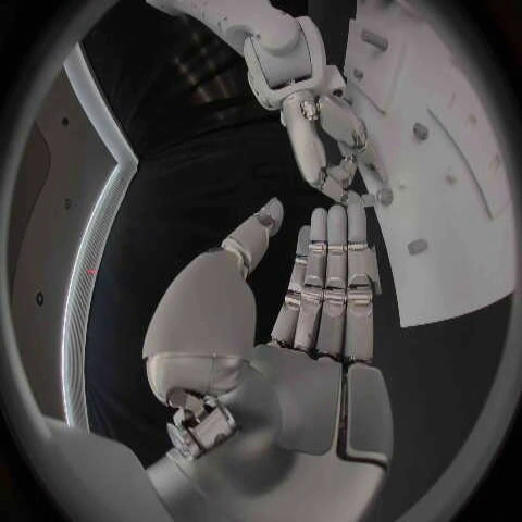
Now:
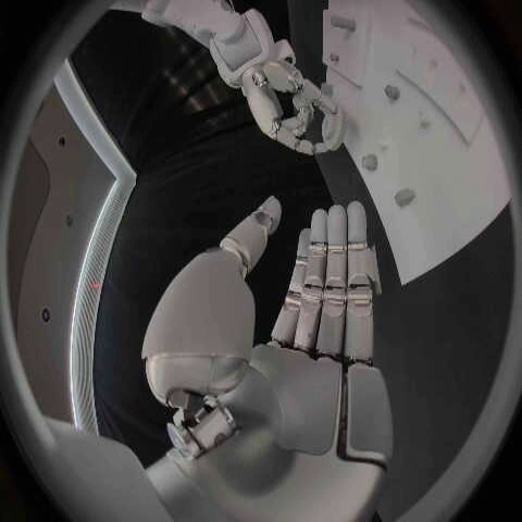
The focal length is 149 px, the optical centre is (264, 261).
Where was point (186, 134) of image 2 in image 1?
[191, 124]
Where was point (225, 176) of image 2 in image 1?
[228, 173]
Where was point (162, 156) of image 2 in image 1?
[166, 144]
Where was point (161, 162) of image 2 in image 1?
[164, 150]
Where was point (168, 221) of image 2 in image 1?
[167, 213]
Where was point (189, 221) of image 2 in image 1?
[189, 216]
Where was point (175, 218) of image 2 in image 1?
[175, 210]
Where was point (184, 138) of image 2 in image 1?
[189, 128]
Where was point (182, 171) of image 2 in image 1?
[184, 162]
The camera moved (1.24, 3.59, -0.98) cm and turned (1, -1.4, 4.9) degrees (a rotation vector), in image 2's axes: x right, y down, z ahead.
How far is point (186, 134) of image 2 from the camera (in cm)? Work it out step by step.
In image 1: (191, 124)
Lens distortion: too large to triangulate
Depth by eye ≈ 119.6 cm
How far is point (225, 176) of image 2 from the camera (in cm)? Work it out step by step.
In image 1: (228, 173)
Lens distortion: too large to triangulate
Depth by eye ≈ 100.7 cm
